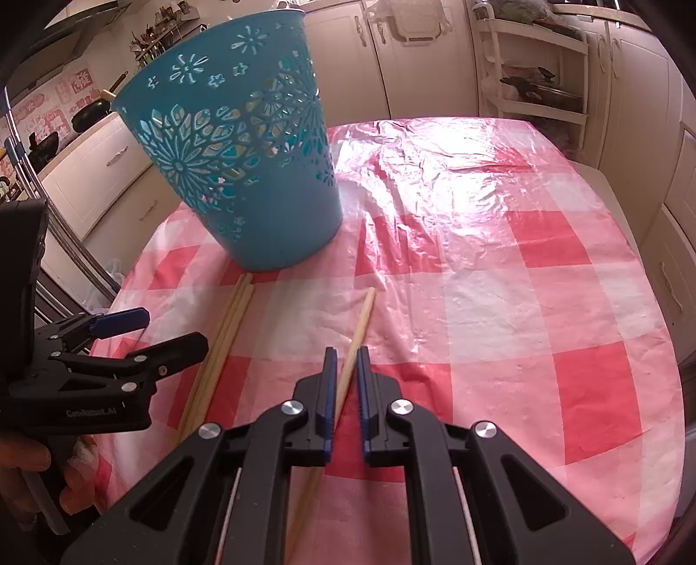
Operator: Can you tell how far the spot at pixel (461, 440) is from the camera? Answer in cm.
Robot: I'd estimate 7 cm.
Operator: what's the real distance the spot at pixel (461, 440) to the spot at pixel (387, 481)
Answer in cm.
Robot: Straight line: 5 cm.
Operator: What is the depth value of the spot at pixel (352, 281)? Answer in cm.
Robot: It's roughly 16 cm from the lens.
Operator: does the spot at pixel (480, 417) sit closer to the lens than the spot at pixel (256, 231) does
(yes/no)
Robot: Yes
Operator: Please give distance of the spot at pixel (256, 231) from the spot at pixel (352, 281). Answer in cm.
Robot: roughly 7 cm
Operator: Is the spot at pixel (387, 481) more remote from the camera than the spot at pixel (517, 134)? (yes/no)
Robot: No
